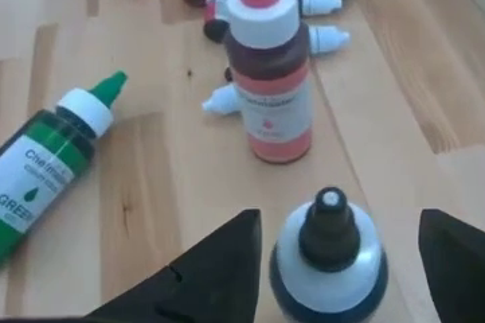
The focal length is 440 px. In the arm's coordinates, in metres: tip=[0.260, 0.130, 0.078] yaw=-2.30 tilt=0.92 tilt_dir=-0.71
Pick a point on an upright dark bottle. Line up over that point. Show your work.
Upright dark bottle: pixel (327, 268)
Spot straight below the gripper: (340, 232)
Error right in the picture: about -0.003 m
Error up in the picture: about -0.007 m
Picture right, in the arm's axes = (cos(yaw), sin(yaw)) = (cos(-2.30), sin(-2.30)) = (-0.666, -0.746)
Picture up, in the arm's axes = (-sin(yaw), cos(yaw)) = (0.746, -0.666)
Move = error right * picture right + error up * picture up = -0.003 * (-0.666, -0.746) + (-0.007) * (0.746, -0.666) = (-0.003, 0.007) m
New position = tip + move = (0.260, 0.130) + (-0.003, 0.007) = (0.257, 0.137) m
Distance to move = sqrt((-0.003)^2 + 0.007^2) = 0.008 m
Lined up before the move (within 0.02 m)? 0.008 < 0.02, so yes
